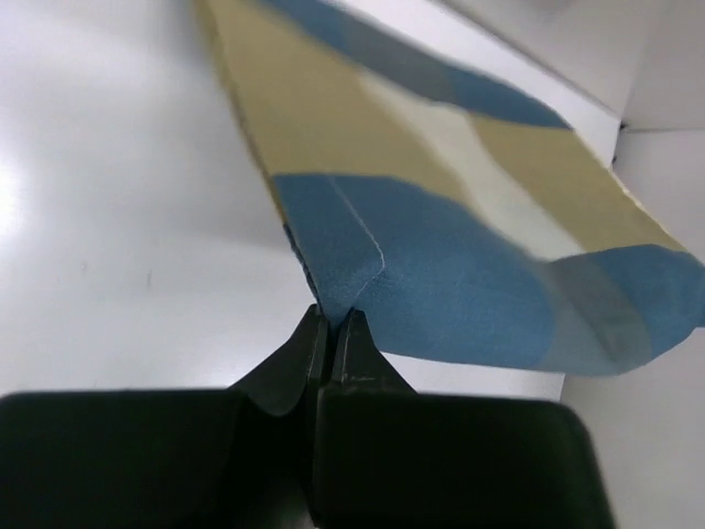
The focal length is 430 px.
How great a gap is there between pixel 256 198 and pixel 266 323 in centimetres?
11.6

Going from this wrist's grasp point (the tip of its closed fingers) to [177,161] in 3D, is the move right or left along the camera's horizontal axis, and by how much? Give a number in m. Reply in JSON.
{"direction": "left", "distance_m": 0.130}

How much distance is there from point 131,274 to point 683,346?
827 millimetres

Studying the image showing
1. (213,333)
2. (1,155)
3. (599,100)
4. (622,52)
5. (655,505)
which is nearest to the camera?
(1,155)

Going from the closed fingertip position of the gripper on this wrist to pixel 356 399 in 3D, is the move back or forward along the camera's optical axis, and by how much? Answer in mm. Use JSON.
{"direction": "back", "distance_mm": 115}

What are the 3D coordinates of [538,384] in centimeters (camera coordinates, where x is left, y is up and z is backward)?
(-31.9, -19.9, -74.0)

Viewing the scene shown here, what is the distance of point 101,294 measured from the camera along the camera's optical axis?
32.1 cm

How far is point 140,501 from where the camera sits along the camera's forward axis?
29 mm

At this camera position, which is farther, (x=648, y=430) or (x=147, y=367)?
(x=648, y=430)

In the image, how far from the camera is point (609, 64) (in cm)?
55.1

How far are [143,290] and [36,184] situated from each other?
0.101 metres

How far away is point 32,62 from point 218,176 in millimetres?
137

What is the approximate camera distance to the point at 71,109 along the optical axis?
0.951 feet

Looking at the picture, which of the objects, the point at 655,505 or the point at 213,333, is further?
the point at 655,505

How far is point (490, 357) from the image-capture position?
20.4cm

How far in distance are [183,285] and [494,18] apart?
44.4cm

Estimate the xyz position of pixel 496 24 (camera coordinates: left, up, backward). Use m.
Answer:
(-0.168, 0.284, -0.500)

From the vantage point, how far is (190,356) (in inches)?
14.49

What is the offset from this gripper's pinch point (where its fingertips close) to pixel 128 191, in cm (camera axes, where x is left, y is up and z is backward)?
(16.0, 7.4, -16.9)

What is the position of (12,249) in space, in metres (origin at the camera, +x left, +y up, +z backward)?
(0.227, 0.013, -0.286)

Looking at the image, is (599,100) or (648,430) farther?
(648,430)

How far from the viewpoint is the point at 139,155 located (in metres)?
0.319

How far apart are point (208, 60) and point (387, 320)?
27.9 cm

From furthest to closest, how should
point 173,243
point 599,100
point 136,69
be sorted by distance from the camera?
point 599,100, point 173,243, point 136,69

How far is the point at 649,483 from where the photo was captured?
2.430 ft

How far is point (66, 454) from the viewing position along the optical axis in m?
0.031

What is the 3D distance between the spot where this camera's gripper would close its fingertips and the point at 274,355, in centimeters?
5.1
